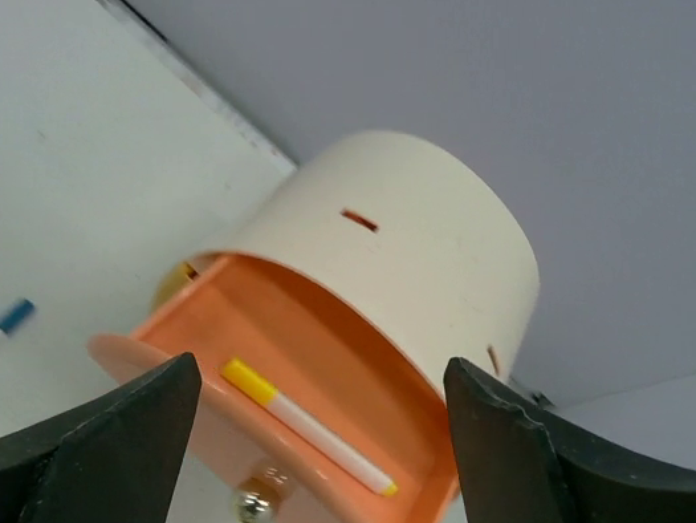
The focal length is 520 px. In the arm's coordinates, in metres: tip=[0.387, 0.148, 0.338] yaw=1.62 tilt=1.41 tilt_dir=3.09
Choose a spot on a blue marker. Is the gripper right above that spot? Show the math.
Blue marker: pixel (1, 329)
Spot straight below the gripper: (119, 503)
Gap right in the picture ~ -0.109 m
Gap up in the picture ~ 0.115 m
Picture right, in the arm's axes = (cos(yaw), sin(yaw)) = (cos(1.62), sin(1.62)) = (-0.049, 0.999)
Picture up, in the arm's axes = (-sin(yaw), cos(yaw)) = (-0.999, -0.049)
Move = gap right * picture right + gap up * picture up = -0.109 * (-0.049, 0.999) + 0.115 * (-0.999, -0.049) = (-0.110, -0.115) m
Goal = tip + move = (0.387, 0.148) + (-0.110, -0.115) = (0.277, 0.033) m
Length of the move = sqrt((-0.110)**2 + (-0.115)**2) = 0.159 m
Lined up (within 0.02 m)? 0.159 >= 0.02, so no
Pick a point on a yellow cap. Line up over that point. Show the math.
Yellow cap: pixel (237, 371)
Spot straight below the gripper: (119, 503)
Gap right in the picture ~ 0.020 m
Gap up in the picture ~ 0.050 m
Picture right, in the arm's axes = (cos(yaw), sin(yaw)) = (cos(1.62), sin(1.62)) = (-0.049, 0.999)
Picture up, in the arm's axes = (-sin(yaw), cos(yaw)) = (-0.999, -0.049)
Move = gap right * picture right + gap up * picture up = 0.020 * (-0.049, 0.999) + 0.050 * (-0.999, -0.049) = (-0.051, 0.018) m
Goal = tip + move = (0.387, 0.148) + (-0.051, 0.018) = (0.336, 0.166) m
Length of the move = sqrt((-0.051)**2 + 0.018**2) = 0.054 m
Lined up before the move (within 0.02 m)? 0.054 >= 0.02, so no
